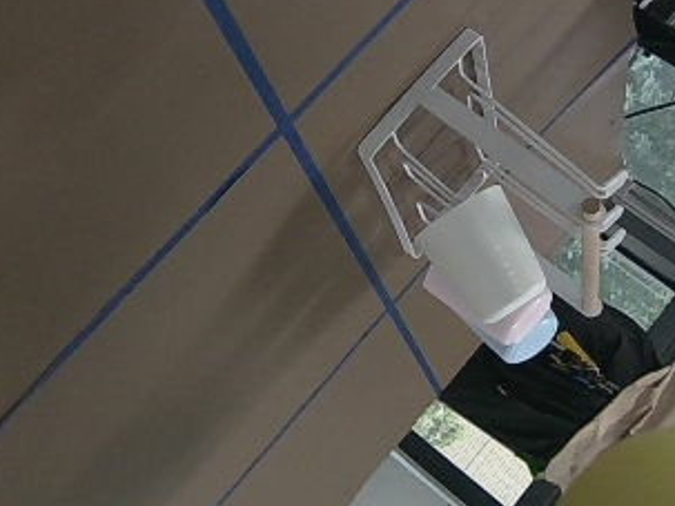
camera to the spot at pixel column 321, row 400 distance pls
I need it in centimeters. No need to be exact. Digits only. 104
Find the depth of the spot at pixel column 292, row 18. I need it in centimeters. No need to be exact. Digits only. 60
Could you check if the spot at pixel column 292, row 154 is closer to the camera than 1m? yes
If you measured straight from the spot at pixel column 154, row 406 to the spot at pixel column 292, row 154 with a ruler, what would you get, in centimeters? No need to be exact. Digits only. 22
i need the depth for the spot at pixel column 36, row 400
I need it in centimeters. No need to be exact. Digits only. 65
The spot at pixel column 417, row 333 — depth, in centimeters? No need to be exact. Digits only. 115
